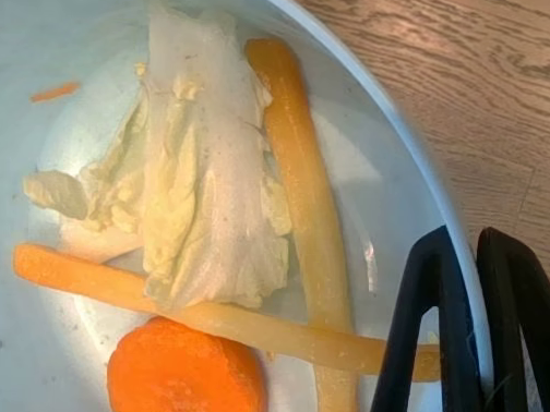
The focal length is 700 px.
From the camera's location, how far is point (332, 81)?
0.443ft

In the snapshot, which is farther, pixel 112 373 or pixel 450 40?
pixel 450 40

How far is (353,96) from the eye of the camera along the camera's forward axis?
0.441 feet

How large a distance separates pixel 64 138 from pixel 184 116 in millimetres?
36

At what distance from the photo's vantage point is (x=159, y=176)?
13.8 cm

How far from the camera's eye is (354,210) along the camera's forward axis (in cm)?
14.1

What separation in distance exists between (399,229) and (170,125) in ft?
0.153

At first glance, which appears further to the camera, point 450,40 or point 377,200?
point 450,40

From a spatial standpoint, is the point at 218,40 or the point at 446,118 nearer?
the point at 218,40

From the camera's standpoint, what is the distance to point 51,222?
0.536 ft

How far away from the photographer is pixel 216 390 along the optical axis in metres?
0.148

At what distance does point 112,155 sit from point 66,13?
0.028 metres

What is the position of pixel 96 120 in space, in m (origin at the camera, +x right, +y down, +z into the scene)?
(-0.035, -0.017, 0.155)

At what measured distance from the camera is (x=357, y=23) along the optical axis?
742 mm

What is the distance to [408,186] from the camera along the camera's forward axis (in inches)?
5.32

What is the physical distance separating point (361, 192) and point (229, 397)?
5.1 centimetres

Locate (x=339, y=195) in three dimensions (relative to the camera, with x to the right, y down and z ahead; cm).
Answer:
(1.4, -0.2, 14.1)

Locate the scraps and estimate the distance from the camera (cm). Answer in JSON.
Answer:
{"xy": [204, 228], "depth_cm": 13.8}
